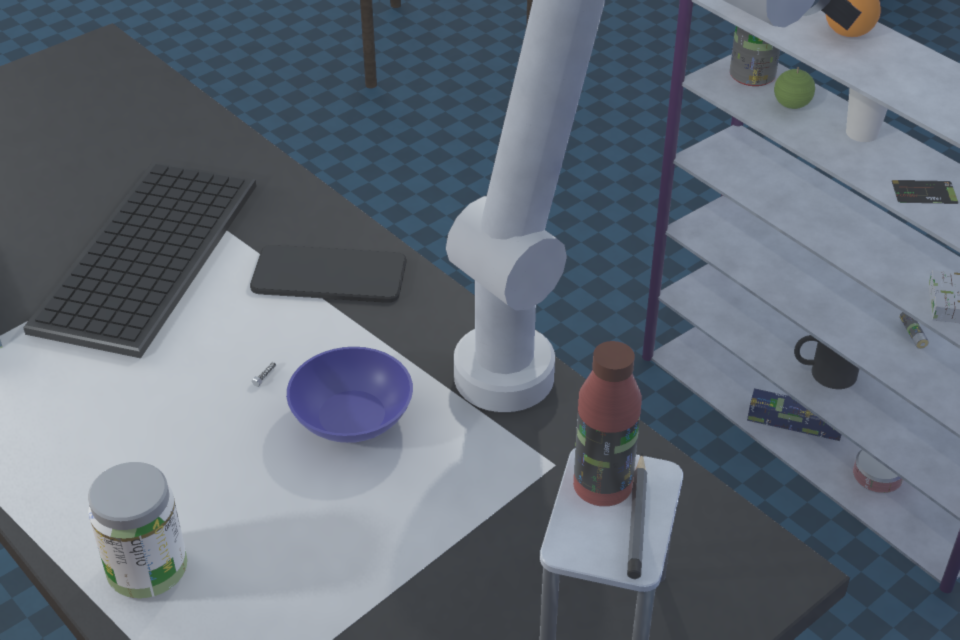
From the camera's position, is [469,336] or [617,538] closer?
[617,538]

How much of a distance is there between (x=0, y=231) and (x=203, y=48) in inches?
78.44

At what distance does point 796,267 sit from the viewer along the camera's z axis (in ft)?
7.789

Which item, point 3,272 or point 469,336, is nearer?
point 469,336

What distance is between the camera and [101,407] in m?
1.372

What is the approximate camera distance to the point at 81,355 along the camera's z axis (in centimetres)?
142.7

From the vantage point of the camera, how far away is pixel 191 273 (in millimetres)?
1504

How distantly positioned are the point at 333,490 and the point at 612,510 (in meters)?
0.305

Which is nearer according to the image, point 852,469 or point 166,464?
point 166,464

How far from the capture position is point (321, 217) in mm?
1597

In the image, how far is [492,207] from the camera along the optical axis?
1.251m

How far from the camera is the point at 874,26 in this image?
2.037m

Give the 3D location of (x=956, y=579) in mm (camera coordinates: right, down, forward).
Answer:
(767, 418, 2272)

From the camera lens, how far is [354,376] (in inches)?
54.58

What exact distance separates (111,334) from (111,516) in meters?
0.334

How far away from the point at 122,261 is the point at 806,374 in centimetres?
130.0

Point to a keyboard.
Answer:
(141, 260)

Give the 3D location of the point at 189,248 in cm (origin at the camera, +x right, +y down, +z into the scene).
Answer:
(-31.5, -7.8, 153.2)

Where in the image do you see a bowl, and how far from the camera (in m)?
[349,393], 1.381 m
